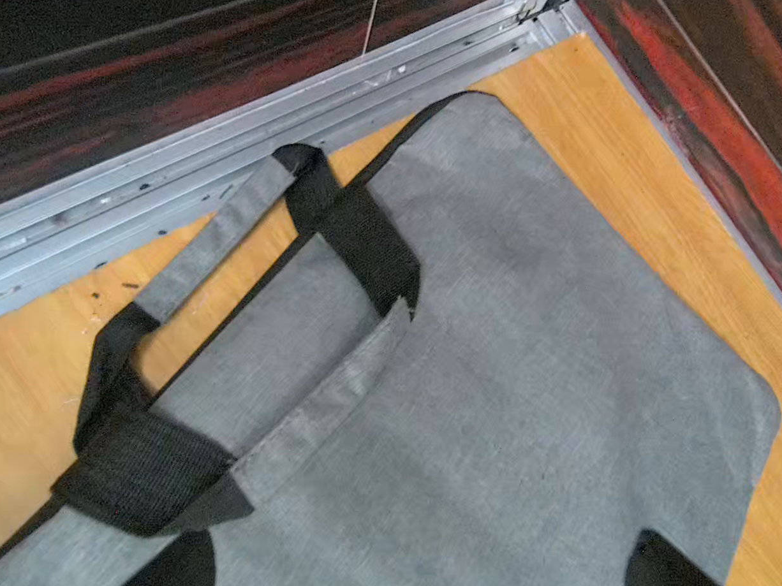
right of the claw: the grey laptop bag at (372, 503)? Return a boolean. false
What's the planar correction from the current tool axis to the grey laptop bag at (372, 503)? left 1.3 cm and down 7.2 cm
